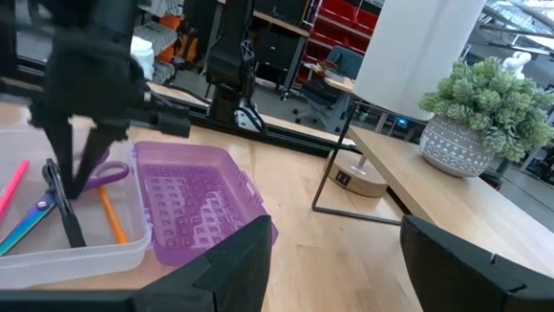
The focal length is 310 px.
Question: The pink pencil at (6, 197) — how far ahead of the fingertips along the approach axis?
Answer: about 17 centimeters

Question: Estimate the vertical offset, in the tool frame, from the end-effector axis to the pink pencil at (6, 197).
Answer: down by 7 centimeters

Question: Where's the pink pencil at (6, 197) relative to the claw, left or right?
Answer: left

